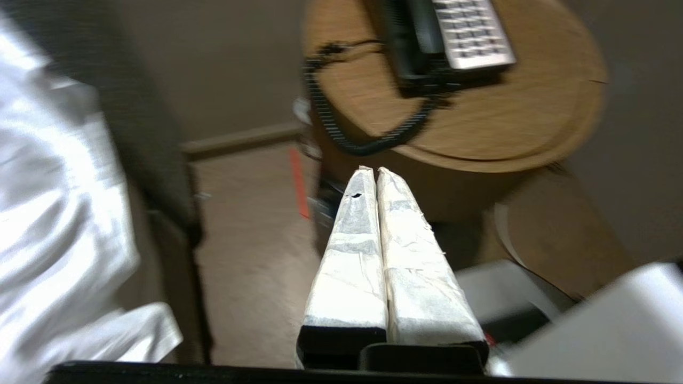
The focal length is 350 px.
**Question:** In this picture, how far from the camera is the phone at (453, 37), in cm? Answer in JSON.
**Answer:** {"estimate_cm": 43.3}

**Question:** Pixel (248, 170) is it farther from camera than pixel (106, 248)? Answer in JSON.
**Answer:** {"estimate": true}

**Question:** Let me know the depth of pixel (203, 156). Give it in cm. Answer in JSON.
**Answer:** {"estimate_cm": 100.1}

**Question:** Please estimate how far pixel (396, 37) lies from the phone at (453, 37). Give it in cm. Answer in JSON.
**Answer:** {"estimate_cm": 7.5}

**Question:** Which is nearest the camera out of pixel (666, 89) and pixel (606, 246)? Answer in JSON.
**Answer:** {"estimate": "pixel (666, 89)"}

